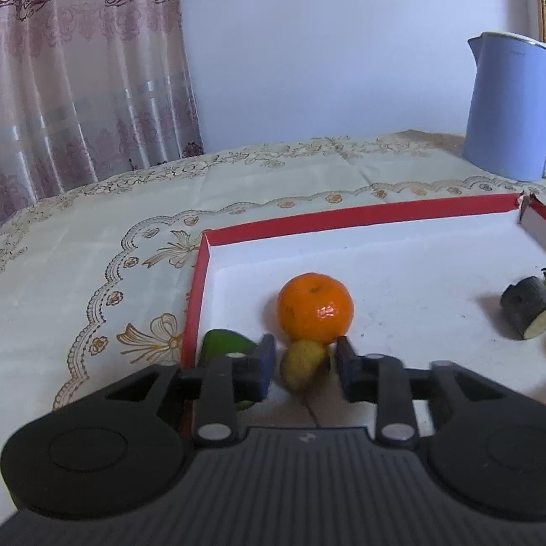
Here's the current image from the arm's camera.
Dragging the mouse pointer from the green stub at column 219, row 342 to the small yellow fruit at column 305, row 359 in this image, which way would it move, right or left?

Right.

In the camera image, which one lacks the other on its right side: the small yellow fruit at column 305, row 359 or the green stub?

The small yellow fruit.

